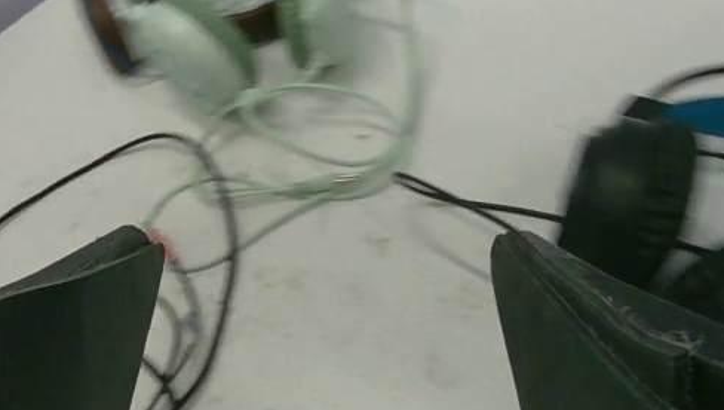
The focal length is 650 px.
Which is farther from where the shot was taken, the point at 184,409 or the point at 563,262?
the point at 184,409

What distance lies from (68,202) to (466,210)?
1.010 feet

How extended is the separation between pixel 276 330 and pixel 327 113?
0.598 feet

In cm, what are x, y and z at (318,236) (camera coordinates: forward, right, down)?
(43.4, -3.0, 2.1)

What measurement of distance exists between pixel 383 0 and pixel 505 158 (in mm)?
214

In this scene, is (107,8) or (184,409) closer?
(184,409)

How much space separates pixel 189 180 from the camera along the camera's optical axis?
0.488 metres

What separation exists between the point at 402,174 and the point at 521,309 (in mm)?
318

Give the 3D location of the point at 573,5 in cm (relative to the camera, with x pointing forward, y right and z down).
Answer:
(52.0, 17.2, -16.3)

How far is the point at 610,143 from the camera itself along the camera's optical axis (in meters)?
0.316

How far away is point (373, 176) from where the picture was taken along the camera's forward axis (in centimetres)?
45.6

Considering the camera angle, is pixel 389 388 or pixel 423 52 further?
pixel 423 52

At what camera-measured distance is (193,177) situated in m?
0.488

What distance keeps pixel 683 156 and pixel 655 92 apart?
170mm

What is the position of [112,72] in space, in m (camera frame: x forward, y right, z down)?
(0.588, -0.235, -0.125)

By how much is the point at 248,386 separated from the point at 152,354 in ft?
0.234

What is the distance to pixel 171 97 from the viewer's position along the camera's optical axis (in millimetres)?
550

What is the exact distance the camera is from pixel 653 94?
1.481 feet

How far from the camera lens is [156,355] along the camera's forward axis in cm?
40.4

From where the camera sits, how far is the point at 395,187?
446mm

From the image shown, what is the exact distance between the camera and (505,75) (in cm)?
49.0

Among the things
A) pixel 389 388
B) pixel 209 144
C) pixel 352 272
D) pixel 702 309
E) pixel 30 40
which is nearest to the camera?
pixel 702 309

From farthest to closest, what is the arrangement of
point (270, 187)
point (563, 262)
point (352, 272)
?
point (270, 187), point (352, 272), point (563, 262)
